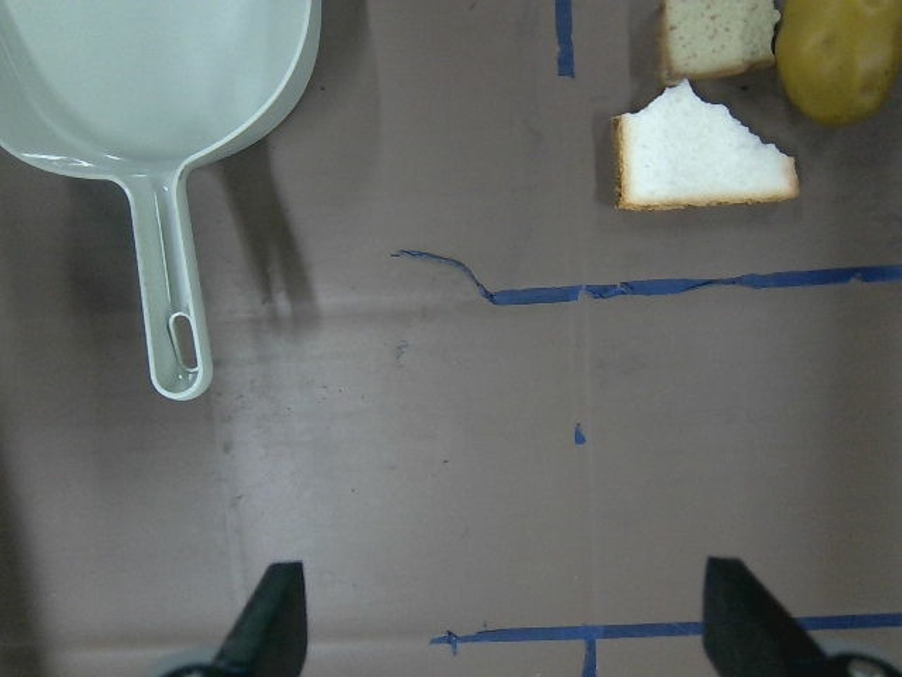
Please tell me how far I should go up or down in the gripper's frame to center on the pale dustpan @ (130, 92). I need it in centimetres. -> up 18.6 cm
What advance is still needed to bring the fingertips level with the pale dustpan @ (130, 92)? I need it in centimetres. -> ~28.0 cm
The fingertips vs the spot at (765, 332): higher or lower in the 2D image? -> lower
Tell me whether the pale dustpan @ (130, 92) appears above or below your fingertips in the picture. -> above
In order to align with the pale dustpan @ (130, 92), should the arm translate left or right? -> left
